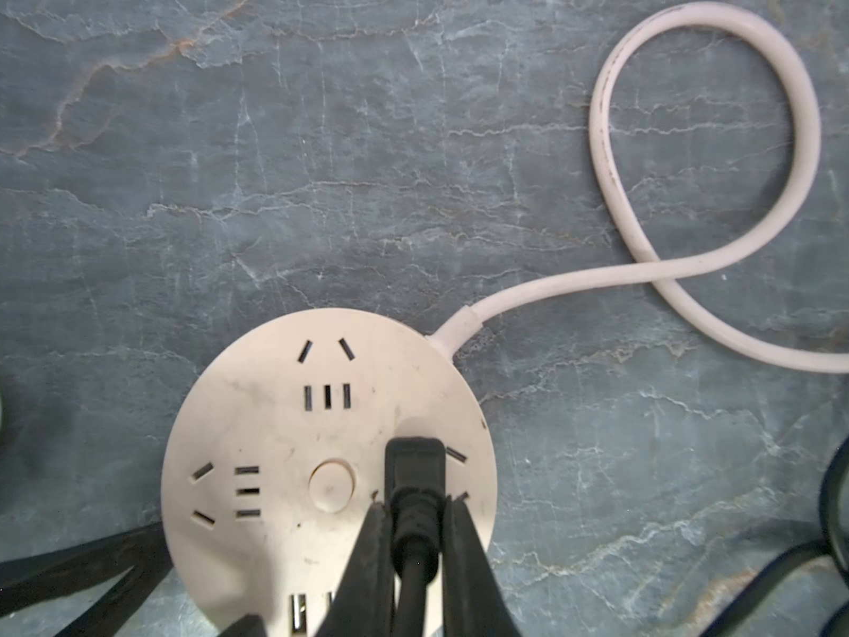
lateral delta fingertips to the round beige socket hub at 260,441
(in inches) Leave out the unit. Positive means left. +2.0
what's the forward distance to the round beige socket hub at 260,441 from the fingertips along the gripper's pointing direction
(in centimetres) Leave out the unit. 2.3
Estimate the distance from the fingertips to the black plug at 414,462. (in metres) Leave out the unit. 0.014
